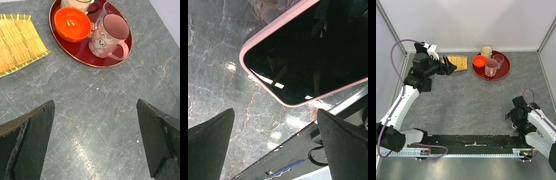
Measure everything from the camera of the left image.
| the orange bowl located at (72,23) horizontal offset from tool tip | Left 73 millimetres |
| lateral correction for the pink mug located at (109,36) | Right 35 millimetres |
| forward gripper travel left to the pink mug located at (109,36) | 288 millimetres |
| the orange bowl located at (72,23) ahead of fingertips along the tool axis | 374 millimetres |
